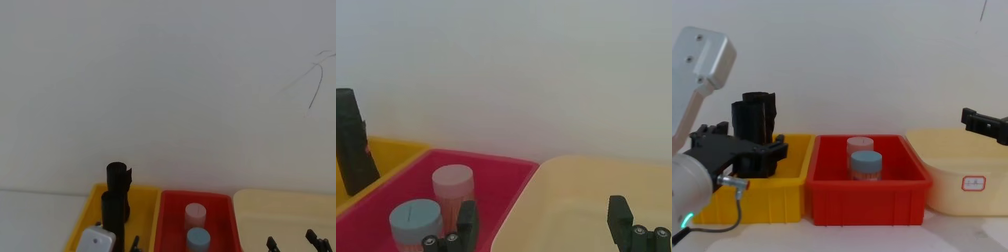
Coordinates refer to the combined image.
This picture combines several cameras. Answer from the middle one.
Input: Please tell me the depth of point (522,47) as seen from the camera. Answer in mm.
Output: It's roughly 430 mm from the lens.
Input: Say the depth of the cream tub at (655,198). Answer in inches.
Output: 16.0 in, roughly.
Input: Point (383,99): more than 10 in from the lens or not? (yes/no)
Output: yes
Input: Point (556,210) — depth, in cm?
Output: Roughly 43.4 cm.
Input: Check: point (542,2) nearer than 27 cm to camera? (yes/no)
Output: no
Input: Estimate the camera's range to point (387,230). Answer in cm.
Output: Maybe 39.5 cm.
